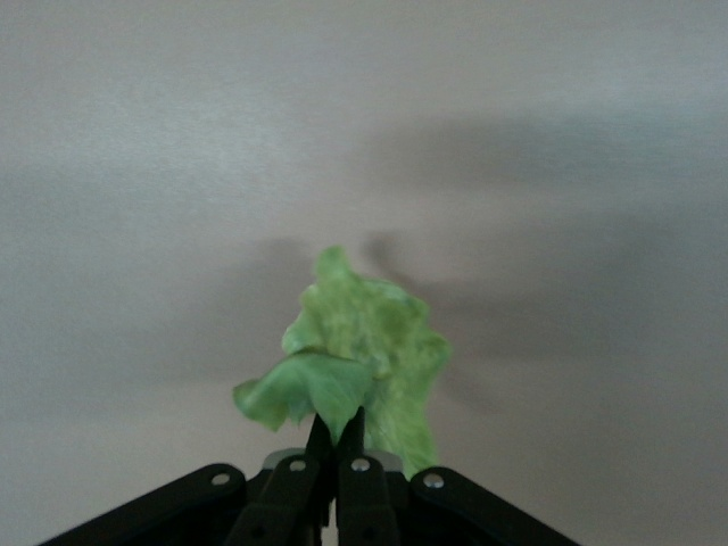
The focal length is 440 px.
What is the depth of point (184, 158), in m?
0.23
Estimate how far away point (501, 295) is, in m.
0.24
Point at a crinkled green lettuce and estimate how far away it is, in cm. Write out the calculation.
Location: (360, 346)
Edges: (331, 432), (416, 298)
Size in pixels = sqrt((416 - 331)^2 + (432 - 298)^2) = 159 px
Real size ≈ 5.9 cm
Depth = focal length * real size / size in pixels = 440 * 5.9 / 159 = 16.3 cm
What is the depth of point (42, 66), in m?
0.22
